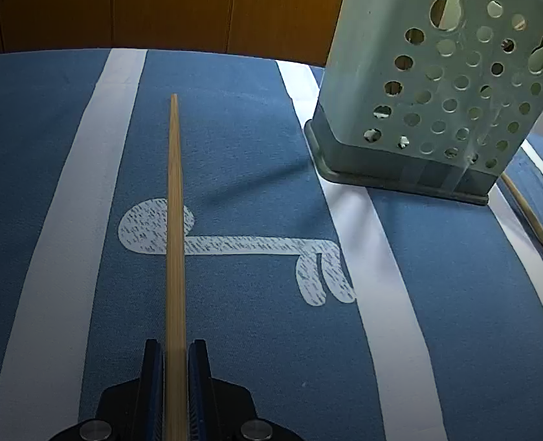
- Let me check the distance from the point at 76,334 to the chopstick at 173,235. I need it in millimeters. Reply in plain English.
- The segment joining the point at 76,334 and the chopstick at 173,235 has a length of 54 mm.
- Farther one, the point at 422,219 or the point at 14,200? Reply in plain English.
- In this photo, of the point at 422,219 and the point at 14,200, the more distant one is the point at 422,219.
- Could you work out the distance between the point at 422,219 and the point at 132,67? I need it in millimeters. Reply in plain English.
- Measured in 3D, the distance from the point at 422,219 to the point at 132,67 is 215 mm.
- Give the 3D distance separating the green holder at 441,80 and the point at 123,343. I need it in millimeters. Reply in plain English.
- From the green holder at 441,80 to the point at 123,343 it is 182 mm.
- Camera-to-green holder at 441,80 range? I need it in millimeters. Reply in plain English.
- Seen from the camera, the green holder at 441,80 lies at a depth of 176 mm.
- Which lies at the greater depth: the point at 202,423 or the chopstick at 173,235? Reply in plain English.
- Of the point at 202,423 and the chopstick at 173,235, the one farther from the camera is the chopstick at 173,235.
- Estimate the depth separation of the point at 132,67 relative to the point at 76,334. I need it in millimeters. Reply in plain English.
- The extra depth of the point at 132,67 over the point at 76,334 is 140 mm.
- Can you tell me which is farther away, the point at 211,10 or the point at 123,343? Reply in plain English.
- Comparing the point at 211,10 with the point at 123,343, the object at greater depth is the point at 211,10.
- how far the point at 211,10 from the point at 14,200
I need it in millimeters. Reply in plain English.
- The point at 211,10 and the point at 14,200 sit about 1206 mm from each other.
